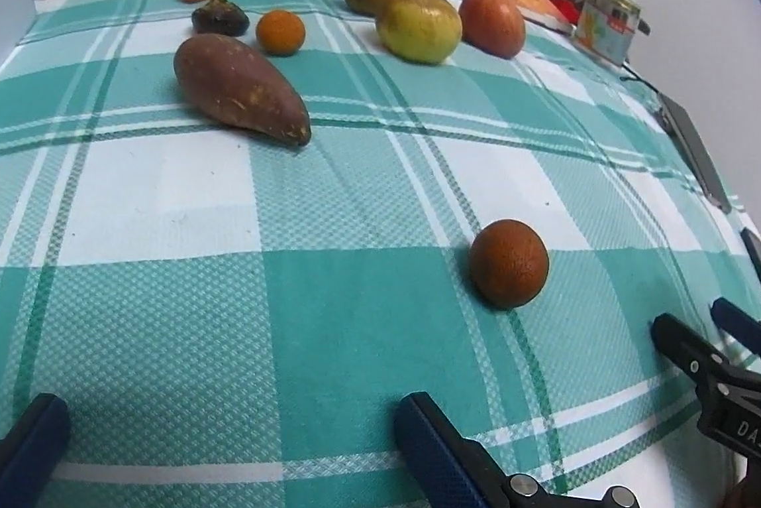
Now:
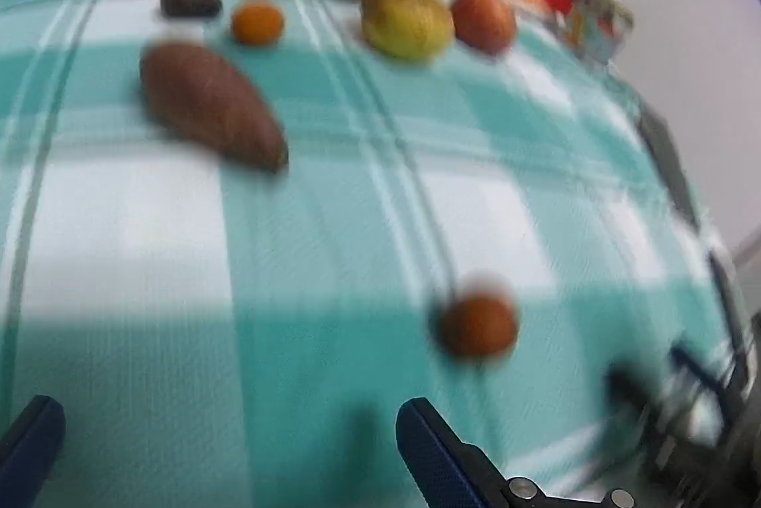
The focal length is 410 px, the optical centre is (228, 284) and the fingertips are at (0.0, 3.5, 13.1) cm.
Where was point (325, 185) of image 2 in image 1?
[350, 159]
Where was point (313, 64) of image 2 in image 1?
[334, 66]
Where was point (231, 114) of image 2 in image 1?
[256, 94]
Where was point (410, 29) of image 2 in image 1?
[419, 25]
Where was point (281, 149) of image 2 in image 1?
[303, 123]
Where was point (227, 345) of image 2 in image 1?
[256, 287]
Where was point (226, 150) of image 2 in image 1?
[254, 131]
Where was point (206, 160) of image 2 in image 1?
[236, 141]
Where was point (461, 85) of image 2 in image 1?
[476, 79]
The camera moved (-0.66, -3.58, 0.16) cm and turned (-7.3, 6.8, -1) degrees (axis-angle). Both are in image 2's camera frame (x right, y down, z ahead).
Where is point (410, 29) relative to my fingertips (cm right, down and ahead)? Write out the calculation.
In image 1: (419, 25)
Lens distortion: too large to triangulate
Depth by eye ≈ 19.7 cm
Right of the camera ≈ 11.2 cm
Down from the camera ≈ -15.6 cm
Offset = (right, down, depth) − fingertips = (11.2, -15.6, 19.7) − (0.0, 3.5, 13.1) = (11.2, -19.1, 6.6) cm
Would the fingertips close on that exact spot? no
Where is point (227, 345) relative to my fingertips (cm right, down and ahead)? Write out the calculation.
In image 1: (256, 287)
Lens distortion: small
Without the rotation = (256, 287) rotated by (7.3, -6.8, 1) degrees = (208, 235)
Shift in y = 235 − 345 = -110 px
Pixels from centre = 235 − 284 = -49 px
Depth = (focal length × move down − pixels from centre × move ahead) ÷ shift = (410 × (-3.58) − (-49) × 0.16) ÷ (-110) = (-1467.8 − (-7.84)) ÷ (-110) = -1459.96 ÷ (-110) = 13.3 cm
Right of the camera = (x − centre x) × depth ÷ focal length = (227 − 228) × 13.3 ÷ 410 = 0.0 cm
Down from the camera = (y − centre y) × depth ÷ focal length = (345 − 284) × 13.3 ÷ 410 = 2.0 cm
Offset = (right, down, depth) − fingertips = (0.0, 2.0, 13.3) − (0.0, 3.5, 13.1) = (0.0, -1.5, 0.2) cm
Would the fingertips close on that exact spot? maybe
